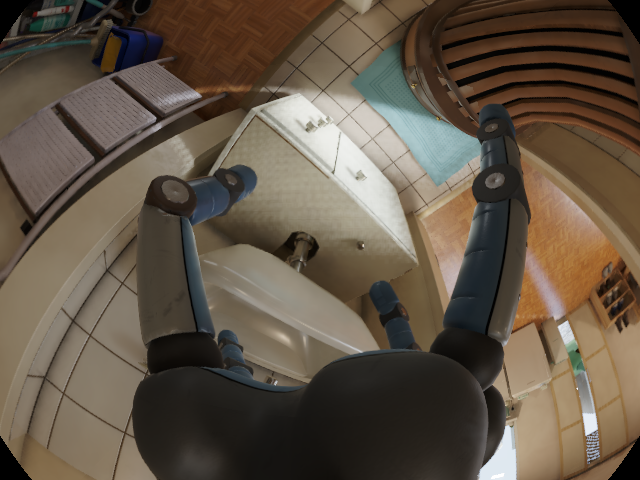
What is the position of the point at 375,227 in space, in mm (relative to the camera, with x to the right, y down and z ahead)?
(155, -35, 618)

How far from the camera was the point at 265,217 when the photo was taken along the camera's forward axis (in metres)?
0.642

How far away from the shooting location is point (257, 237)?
697mm

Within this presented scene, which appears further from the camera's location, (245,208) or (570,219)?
(570,219)

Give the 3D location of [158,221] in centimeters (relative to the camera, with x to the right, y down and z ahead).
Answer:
(-5.4, -0.6, 6.2)

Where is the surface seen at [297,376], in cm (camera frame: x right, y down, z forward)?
(-6.4, 39.0, 56.3)

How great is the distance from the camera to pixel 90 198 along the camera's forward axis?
287 mm

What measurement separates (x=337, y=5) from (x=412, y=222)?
1121mm

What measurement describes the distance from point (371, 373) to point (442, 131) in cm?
115.2

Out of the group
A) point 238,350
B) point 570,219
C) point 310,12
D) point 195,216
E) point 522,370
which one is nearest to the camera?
point 195,216

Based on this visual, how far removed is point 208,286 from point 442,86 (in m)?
0.898

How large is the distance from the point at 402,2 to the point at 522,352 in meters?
3.411

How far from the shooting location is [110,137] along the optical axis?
41.3 cm

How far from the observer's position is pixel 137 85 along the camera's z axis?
1.695 feet

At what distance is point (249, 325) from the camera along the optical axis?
1.764ft

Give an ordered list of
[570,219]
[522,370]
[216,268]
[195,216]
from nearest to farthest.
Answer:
[195,216] < [216,268] < [570,219] < [522,370]

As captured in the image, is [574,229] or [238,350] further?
[574,229]

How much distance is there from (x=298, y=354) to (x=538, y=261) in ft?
6.692

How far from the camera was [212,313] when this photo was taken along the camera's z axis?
48.6 centimetres

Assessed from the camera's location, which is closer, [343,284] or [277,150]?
[277,150]

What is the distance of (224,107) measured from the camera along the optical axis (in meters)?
0.925

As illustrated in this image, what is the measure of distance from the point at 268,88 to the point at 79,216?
2.998 ft

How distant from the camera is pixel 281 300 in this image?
339 millimetres
